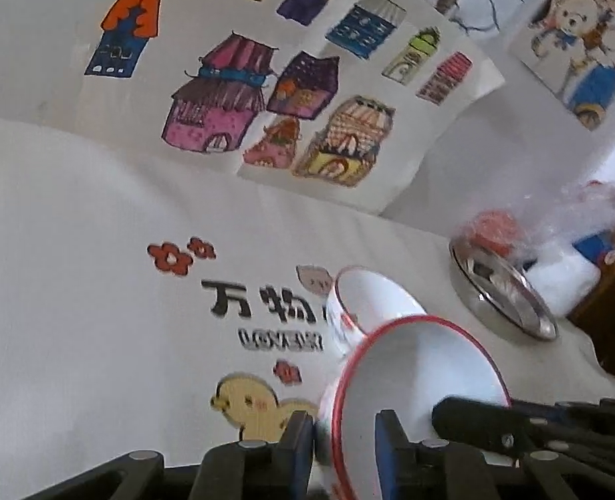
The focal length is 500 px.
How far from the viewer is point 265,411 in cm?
27.4

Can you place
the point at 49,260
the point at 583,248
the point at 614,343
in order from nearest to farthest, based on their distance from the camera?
1. the point at 49,260
2. the point at 583,248
3. the point at 614,343

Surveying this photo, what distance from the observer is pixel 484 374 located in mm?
188

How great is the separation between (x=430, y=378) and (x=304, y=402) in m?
0.122

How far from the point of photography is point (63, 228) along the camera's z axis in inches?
11.58

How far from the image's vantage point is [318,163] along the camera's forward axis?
1.644 feet

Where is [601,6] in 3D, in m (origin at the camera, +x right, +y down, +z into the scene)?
(0.343, -0.306, 0.475)

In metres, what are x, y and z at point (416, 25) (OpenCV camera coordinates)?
(0.097, -0.213, 0.430)

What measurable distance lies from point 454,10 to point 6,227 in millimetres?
420

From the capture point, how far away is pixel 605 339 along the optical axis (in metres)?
0.851

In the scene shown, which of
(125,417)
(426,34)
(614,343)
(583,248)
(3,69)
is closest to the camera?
(125,417)

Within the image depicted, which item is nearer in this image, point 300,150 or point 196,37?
point 196,37

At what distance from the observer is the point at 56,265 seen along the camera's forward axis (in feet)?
0.884

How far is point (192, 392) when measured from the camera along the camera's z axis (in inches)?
10.08

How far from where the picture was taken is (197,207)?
396 mm

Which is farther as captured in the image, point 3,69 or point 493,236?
point 493,236

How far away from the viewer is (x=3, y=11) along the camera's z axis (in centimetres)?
28.6

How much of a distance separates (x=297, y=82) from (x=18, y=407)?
13.48 inches

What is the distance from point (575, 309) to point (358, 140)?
0.469 metres

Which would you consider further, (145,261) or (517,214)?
(517,214)

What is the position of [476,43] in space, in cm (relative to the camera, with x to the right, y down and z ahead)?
(17.0, -21.8, 46.7)

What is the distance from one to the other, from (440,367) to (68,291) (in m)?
0.203

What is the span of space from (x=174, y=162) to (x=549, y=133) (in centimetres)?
48.2
